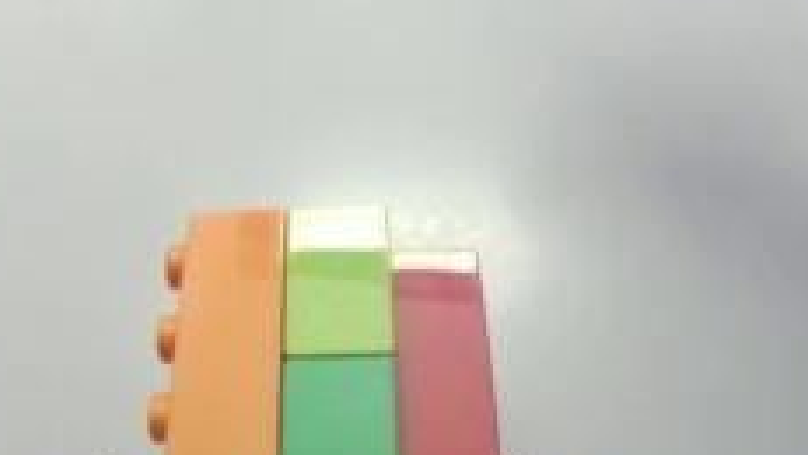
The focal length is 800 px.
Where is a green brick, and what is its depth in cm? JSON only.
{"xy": [337, 386], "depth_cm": 14.1}
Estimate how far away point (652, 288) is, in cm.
20.6
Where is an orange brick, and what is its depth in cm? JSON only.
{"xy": [215, 421], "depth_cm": 13.8}
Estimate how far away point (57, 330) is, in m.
0.21
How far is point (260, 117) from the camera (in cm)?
25.0
